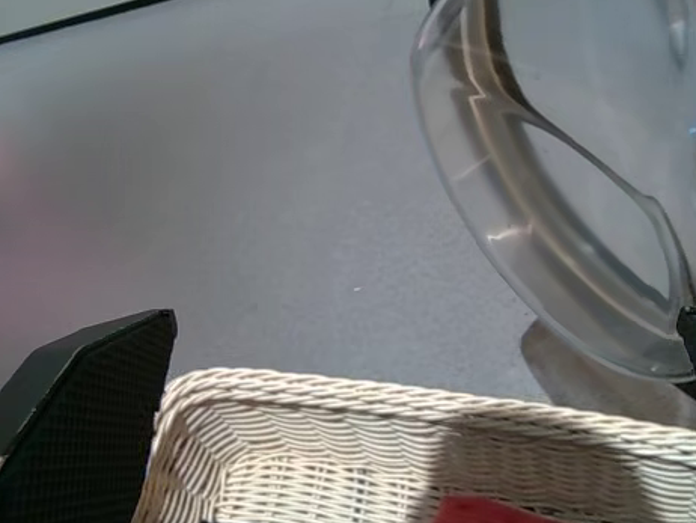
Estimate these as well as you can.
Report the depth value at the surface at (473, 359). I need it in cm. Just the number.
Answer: 69.9
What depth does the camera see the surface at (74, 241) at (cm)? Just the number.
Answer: 118.2
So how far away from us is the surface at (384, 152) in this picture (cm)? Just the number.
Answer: 102.2
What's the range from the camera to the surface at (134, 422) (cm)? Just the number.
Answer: 9.3
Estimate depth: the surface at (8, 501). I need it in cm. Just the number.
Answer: 6.6
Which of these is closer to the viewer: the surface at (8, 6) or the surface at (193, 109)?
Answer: surface at (193, 109)
